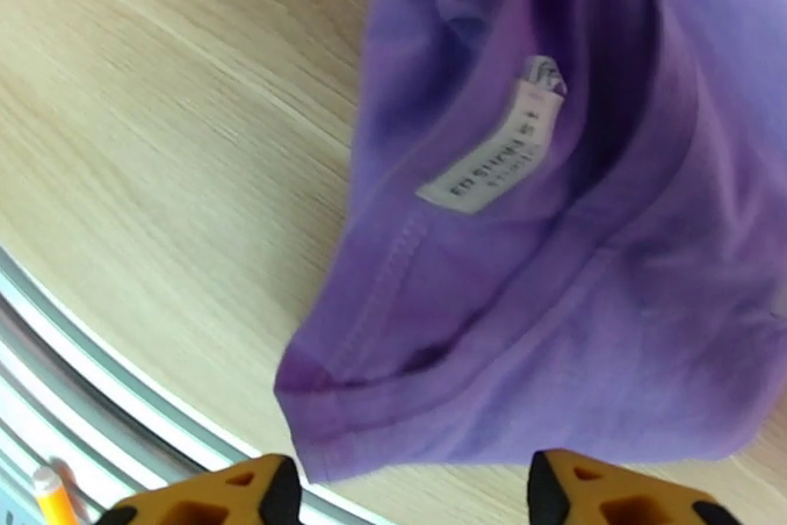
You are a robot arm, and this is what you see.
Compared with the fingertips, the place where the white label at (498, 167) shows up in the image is higher.
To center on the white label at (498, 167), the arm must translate right.
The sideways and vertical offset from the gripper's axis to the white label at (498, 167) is 1.7cm right and 5.1cm up.
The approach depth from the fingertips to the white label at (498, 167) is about 3.8cm.
